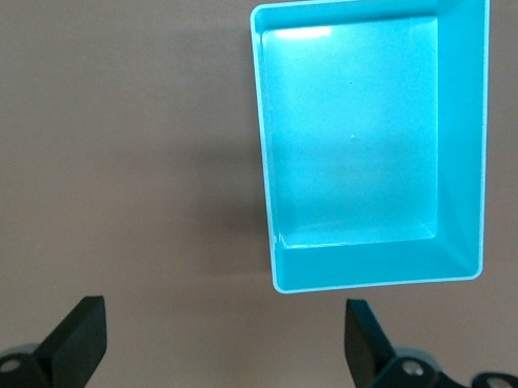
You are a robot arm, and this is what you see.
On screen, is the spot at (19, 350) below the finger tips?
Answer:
yes
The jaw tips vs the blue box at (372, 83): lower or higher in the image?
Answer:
lower
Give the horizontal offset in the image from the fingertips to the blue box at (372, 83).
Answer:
right 16.3 cm
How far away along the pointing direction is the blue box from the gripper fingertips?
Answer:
roughly 37.2 cm
